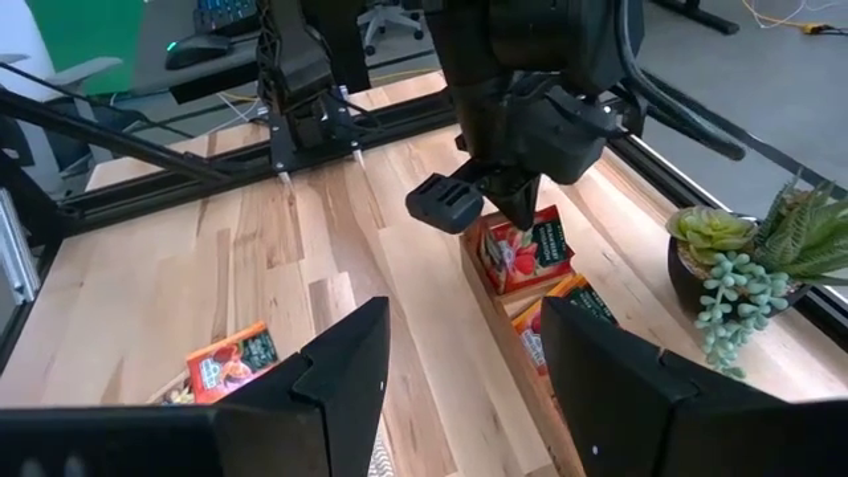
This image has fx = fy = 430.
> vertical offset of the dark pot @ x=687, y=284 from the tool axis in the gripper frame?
10.3 centimeters down
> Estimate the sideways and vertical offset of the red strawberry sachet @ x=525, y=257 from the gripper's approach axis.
6.5 centimeters right, 8.5 centimeters down
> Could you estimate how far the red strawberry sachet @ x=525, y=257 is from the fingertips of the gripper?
25.5 centimeters
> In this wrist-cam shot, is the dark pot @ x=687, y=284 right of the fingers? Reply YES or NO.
YES
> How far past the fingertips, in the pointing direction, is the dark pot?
21.8 centimeters
